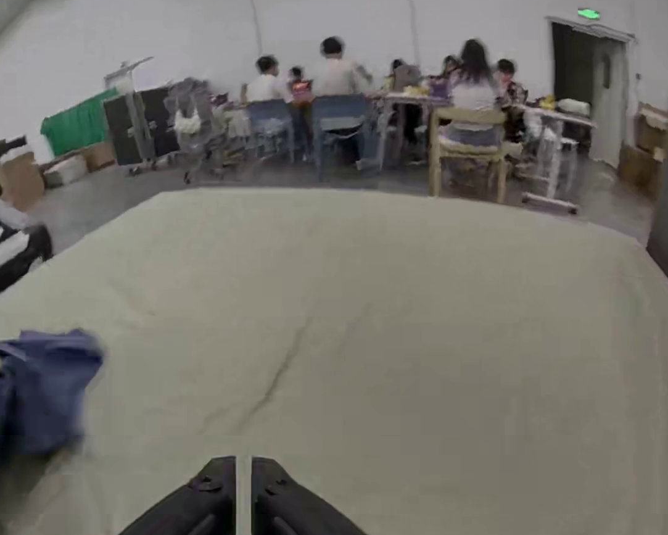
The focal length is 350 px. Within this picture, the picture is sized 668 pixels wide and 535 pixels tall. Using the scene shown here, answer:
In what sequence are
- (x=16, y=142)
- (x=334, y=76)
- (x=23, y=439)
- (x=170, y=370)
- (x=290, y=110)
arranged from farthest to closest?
(x=16, y=142) → (x=290, y=110) → (x=334, y=76) → (x=170, y=370) → (x=23, y=439)

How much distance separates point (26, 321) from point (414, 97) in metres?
3.358

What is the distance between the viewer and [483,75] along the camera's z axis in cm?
219.4

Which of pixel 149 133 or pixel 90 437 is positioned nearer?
pixel 90 437

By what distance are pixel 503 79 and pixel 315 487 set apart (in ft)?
13.113

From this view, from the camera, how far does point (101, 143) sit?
637.4cm

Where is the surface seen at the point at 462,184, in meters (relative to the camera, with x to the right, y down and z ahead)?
(1.221, -0.780, 3.179)

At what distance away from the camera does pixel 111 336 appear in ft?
1.915

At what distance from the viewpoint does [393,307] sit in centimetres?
65.0

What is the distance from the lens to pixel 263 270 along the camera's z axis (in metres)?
0.786

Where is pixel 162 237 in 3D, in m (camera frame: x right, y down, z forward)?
(-0.535, -0.108, 1.020)

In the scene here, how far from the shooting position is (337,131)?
2.928 metres

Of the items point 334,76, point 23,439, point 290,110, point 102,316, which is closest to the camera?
point 23,439

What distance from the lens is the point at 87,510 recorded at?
279 mm

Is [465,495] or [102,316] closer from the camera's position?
[465,495]

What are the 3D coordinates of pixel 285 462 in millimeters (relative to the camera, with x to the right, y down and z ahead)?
(-50, 233, 376)

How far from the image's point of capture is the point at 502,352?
541mm

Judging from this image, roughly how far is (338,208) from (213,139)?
3091 millimetres

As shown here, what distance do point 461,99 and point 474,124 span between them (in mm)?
203

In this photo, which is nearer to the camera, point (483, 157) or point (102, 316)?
point (102, 316)

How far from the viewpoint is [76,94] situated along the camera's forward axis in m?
6.669

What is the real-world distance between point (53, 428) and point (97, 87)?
935.1 cm

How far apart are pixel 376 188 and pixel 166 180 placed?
2.804 meters
